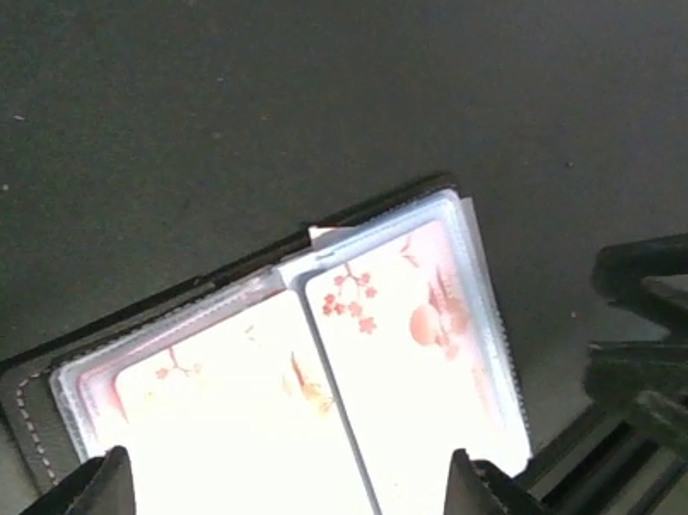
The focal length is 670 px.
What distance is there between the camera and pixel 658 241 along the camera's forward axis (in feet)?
0.68

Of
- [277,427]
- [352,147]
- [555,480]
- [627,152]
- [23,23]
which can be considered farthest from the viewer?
[627,152]

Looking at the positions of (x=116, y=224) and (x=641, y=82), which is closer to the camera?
(x=116, y=224)

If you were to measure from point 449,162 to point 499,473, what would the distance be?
15.5 cm

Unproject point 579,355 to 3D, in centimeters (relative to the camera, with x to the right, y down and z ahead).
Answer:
(9.2, 3.8, 27.0)

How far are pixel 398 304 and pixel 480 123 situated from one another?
0.08 metres

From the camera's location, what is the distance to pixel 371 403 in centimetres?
19.0

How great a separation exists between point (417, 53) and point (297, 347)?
107 mm

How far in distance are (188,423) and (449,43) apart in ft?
0.50

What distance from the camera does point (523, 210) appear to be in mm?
252

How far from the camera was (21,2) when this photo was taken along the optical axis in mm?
146

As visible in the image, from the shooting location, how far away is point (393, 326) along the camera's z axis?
0.645 feet

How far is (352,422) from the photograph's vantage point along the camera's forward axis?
0.610 ft

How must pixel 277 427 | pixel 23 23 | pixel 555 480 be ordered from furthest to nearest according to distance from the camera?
pixel 555 480 → pixel 277 427 → pixel 23 23

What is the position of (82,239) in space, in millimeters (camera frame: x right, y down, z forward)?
(-61, -4, 152)

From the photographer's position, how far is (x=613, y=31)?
296mm

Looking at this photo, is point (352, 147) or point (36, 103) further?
point (352, 147)

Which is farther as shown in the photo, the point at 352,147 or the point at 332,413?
the point at 352,147

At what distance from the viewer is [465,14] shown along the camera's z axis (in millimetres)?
238

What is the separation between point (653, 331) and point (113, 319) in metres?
0.24

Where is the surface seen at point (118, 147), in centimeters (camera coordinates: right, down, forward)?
(-5.4, -2.7, 15.8)

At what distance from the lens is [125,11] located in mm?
161

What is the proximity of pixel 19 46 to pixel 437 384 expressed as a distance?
147 millimetres
